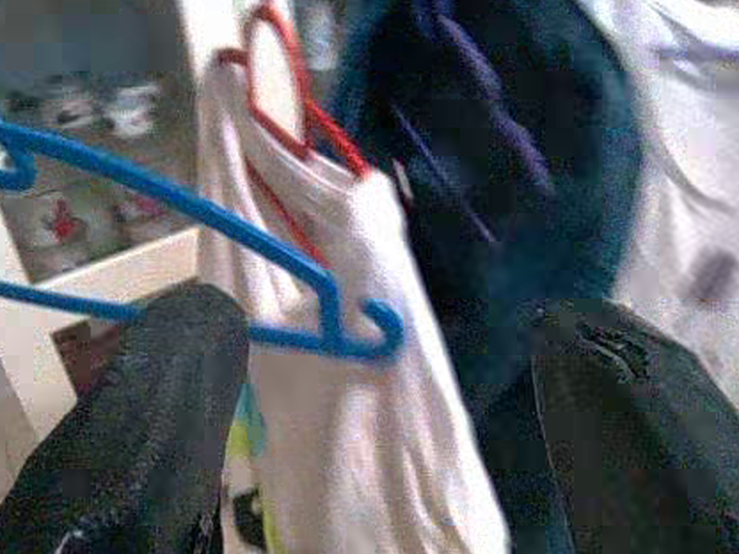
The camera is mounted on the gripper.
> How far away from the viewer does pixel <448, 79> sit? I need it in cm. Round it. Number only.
32
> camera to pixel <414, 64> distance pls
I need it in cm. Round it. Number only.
34
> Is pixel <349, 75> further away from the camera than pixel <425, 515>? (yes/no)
yes
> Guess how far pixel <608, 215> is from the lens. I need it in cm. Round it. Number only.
26
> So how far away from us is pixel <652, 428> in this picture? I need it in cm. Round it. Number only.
7
